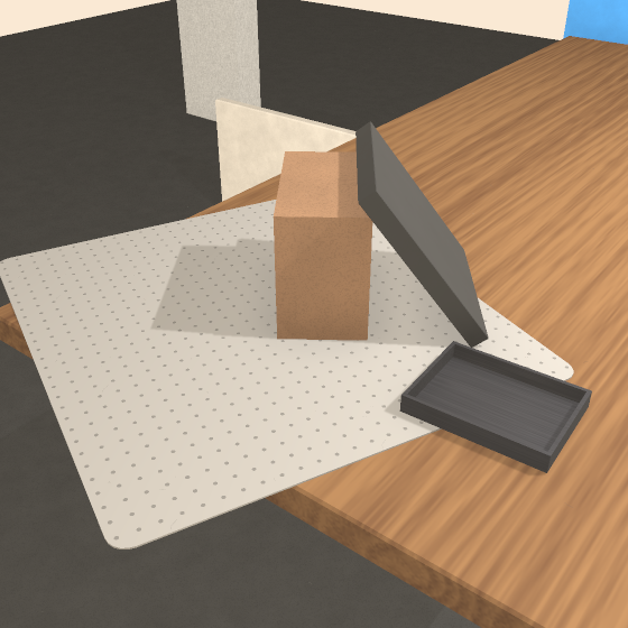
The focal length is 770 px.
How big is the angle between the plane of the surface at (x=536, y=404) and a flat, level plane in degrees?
0°
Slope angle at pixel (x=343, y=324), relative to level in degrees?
90°
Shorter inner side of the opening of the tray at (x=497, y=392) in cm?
7.6 cm
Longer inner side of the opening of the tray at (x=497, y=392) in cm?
10.4 cm
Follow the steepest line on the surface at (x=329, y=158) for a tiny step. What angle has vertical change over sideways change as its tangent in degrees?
0°
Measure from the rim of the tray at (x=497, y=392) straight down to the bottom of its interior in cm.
1.2 cm
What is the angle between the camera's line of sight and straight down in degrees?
57°
